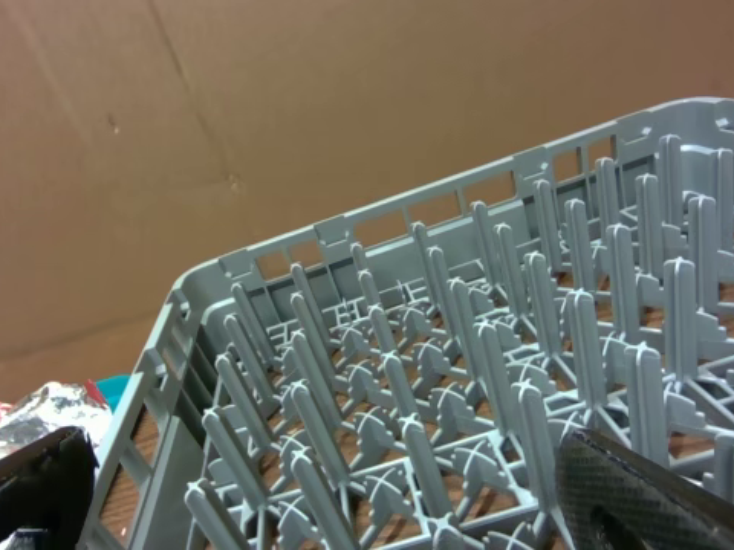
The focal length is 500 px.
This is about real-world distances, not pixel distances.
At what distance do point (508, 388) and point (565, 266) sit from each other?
185 mm

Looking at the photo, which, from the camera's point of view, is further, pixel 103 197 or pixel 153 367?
pixel 103 197

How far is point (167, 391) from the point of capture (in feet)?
1.10

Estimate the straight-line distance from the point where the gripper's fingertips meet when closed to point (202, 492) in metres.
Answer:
0.15

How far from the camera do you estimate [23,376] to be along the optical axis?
67.8cm

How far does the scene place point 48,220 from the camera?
0.58 meters

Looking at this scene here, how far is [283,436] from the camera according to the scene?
348 millimetres

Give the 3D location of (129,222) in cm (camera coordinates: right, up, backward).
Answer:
(-29.6, 6.6, -59.2)

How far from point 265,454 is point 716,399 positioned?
27.1 cm

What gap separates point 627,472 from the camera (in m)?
0.08

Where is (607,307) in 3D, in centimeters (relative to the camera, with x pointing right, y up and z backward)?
(18.0, -2.5, -38.8)

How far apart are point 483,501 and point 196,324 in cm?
27.7

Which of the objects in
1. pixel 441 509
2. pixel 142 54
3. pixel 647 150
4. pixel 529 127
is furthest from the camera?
pixel 529 127

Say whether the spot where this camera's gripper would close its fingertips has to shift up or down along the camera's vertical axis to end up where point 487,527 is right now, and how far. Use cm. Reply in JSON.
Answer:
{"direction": "down", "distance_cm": 9.0}

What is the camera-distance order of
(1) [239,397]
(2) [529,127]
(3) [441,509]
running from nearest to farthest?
1. (3) [441,509]
2. (1) [239,397]
3. (2) [529,127]

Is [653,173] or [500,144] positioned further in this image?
[500,144]

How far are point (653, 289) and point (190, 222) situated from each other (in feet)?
1.59

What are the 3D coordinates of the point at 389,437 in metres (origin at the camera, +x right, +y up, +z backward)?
(0.013, -0.101, -0.310)

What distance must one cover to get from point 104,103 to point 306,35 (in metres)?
0.24

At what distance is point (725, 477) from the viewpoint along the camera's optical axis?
21.5cm

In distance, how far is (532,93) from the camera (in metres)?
0.56

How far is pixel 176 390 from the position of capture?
0.35 meters

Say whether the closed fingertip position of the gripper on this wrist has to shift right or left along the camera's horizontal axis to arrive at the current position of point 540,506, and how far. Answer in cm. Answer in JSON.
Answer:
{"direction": "right", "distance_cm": 9.3}

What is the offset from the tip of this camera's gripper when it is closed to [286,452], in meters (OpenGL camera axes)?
(-0.042, -0.077, -0.213)

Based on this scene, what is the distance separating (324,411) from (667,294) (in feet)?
0.70

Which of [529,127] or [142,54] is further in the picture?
[529,127]

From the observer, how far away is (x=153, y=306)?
642 mm
